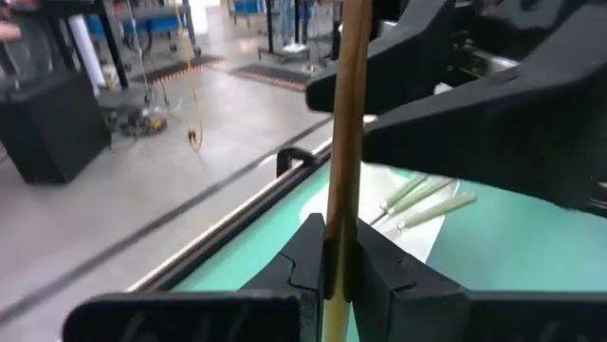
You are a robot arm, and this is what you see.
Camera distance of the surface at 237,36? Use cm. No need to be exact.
541 cm
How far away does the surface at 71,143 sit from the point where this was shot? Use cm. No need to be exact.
199 cm
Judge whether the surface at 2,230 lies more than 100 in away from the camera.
nope
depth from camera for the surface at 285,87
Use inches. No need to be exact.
138 in
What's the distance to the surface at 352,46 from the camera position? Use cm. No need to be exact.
8 cm
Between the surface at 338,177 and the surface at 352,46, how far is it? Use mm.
34 mm
